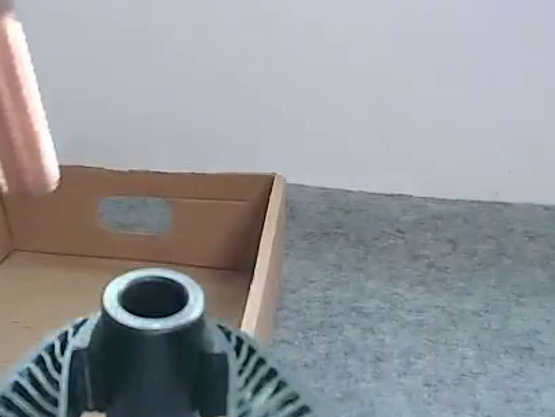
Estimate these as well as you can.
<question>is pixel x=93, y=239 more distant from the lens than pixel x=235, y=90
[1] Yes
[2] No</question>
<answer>[2]</answer>
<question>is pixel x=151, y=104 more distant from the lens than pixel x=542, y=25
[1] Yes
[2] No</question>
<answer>[1]</answer>
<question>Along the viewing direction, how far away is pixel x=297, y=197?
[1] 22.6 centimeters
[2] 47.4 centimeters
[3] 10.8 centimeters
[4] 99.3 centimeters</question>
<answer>[2]</answer>
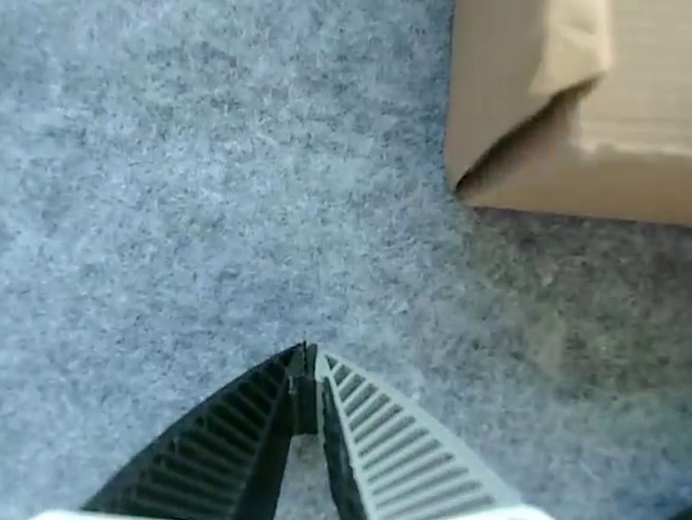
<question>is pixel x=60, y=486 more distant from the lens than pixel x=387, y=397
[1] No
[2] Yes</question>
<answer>[2]</answer>
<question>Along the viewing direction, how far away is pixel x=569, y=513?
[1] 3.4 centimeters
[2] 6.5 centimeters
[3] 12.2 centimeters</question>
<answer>[3]</answer>
